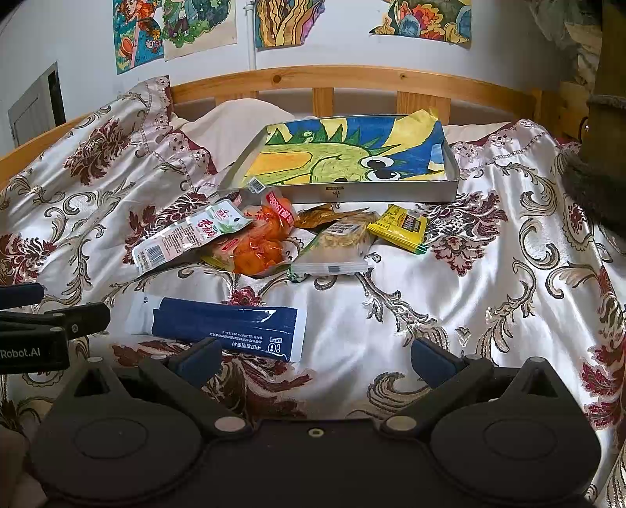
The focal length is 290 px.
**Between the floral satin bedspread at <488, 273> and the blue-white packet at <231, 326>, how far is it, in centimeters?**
22.9 centimeters

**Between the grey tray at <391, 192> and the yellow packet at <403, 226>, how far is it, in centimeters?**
9.9 centimeters

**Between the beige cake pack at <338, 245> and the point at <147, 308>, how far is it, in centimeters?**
18.7 centimeters

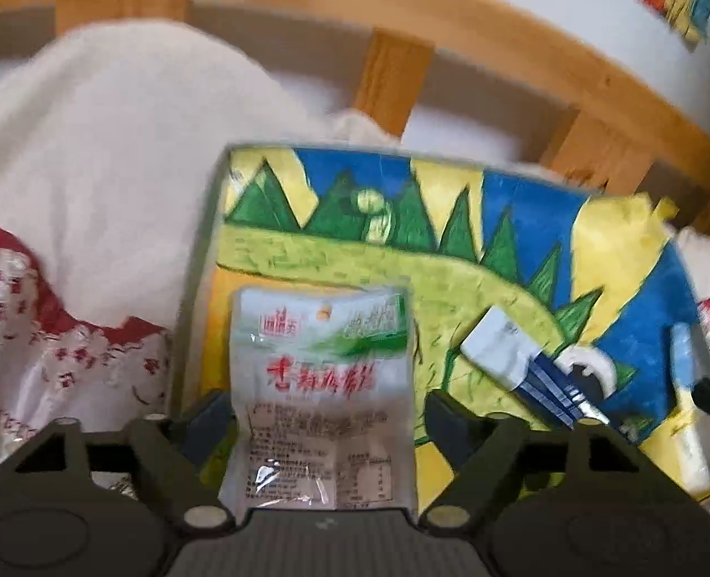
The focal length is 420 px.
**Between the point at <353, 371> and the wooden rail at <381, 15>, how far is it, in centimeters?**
24.0 centimeters

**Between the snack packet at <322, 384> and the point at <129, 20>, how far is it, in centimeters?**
29.3 centimeters

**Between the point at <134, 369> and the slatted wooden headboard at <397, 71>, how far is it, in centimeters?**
26.8 centimeters

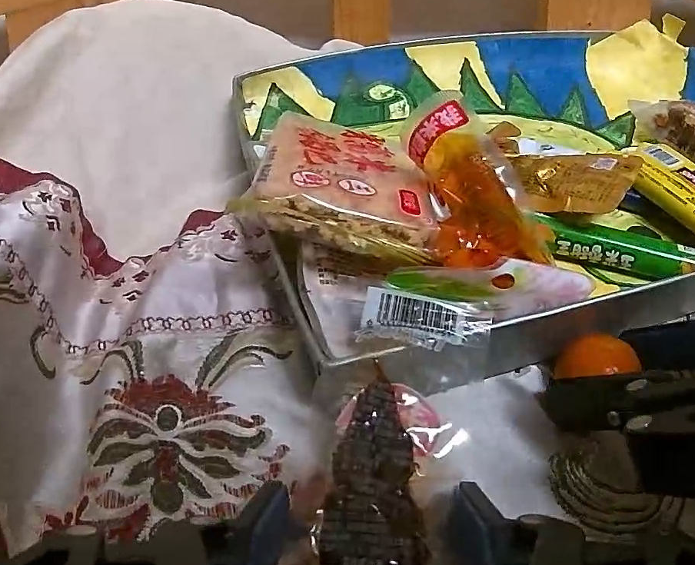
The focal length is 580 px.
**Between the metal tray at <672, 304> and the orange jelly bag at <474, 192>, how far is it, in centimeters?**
9.6 centimeters

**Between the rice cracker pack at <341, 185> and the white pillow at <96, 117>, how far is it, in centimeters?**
18.7 centimeters

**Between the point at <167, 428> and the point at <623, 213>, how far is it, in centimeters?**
24.8 centimeters

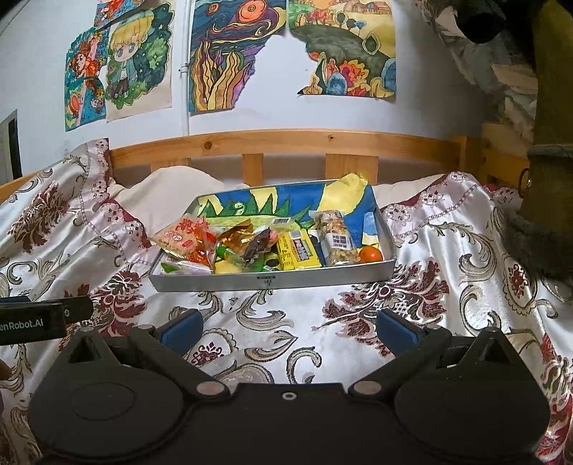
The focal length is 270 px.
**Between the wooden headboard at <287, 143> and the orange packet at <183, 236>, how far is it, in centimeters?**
30.4 centimeters

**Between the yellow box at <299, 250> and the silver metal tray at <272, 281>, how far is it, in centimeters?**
6.0 centimeters

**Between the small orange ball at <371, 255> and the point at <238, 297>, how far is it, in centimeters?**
18.3 centimeters

